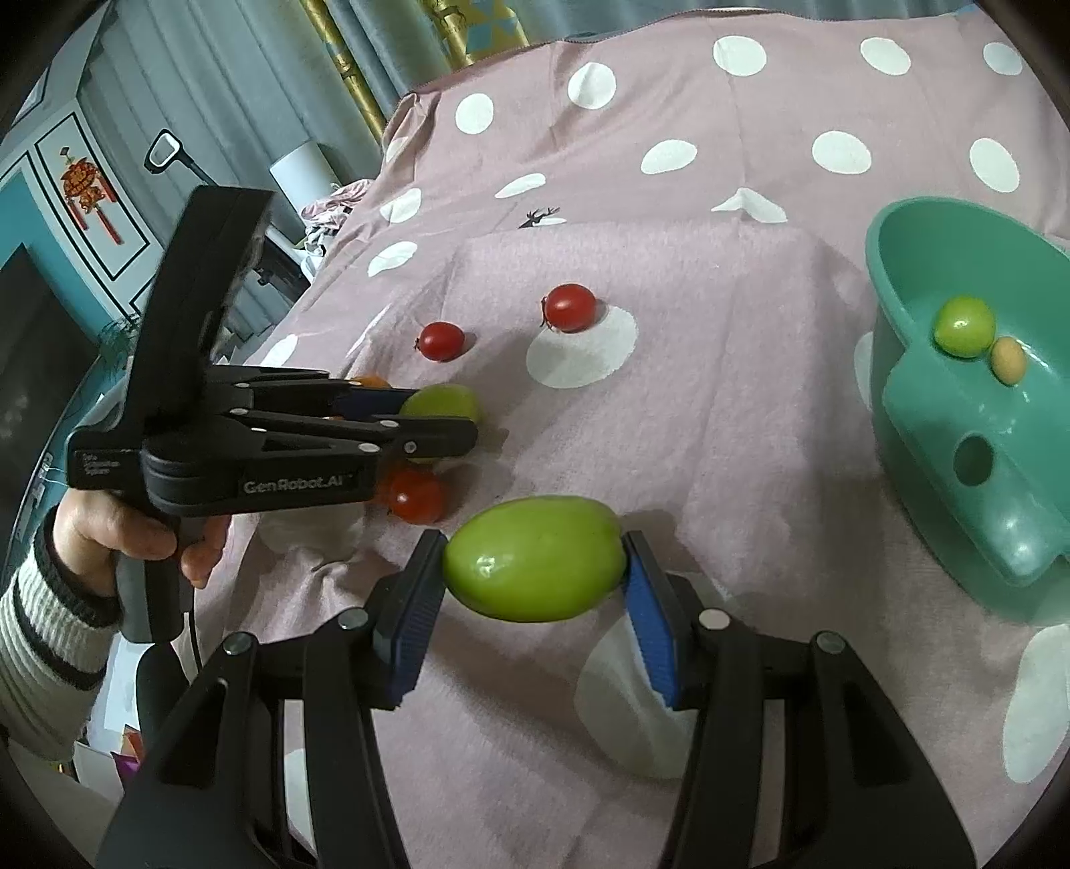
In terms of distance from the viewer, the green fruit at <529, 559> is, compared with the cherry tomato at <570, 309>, closer.
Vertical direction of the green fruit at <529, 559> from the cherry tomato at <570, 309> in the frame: down
